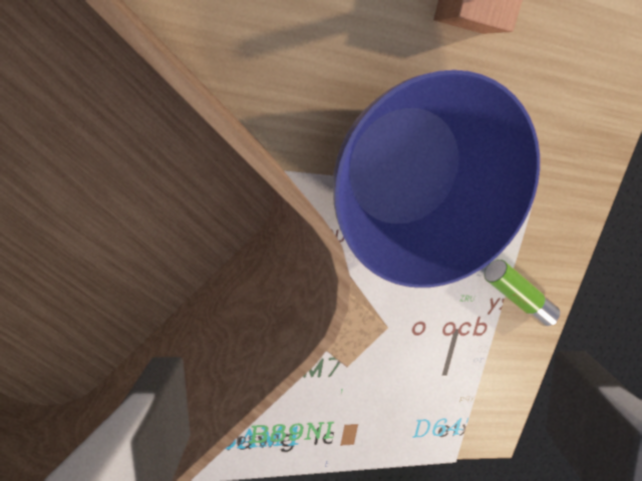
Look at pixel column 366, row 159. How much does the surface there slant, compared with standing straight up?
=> 90 degrees
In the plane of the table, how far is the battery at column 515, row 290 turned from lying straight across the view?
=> 40 degrees
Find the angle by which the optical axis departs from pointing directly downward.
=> 25 degrees
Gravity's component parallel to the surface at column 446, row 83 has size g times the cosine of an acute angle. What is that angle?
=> 21 degrees
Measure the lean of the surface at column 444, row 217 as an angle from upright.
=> 33 degrees
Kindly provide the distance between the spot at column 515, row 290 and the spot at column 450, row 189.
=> 9 cm
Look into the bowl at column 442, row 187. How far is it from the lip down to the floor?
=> 5 cm
